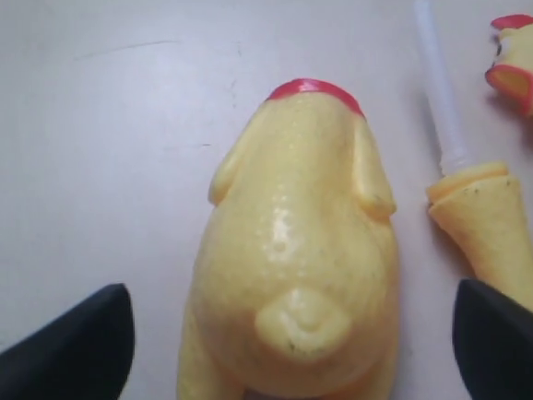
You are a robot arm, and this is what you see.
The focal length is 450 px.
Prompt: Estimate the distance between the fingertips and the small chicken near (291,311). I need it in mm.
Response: 8 millimeters

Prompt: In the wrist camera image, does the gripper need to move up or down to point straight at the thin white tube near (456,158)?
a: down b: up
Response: b

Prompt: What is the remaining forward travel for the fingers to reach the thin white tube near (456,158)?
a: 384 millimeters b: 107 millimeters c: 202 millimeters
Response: b

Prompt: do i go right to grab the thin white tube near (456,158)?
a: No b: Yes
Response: b

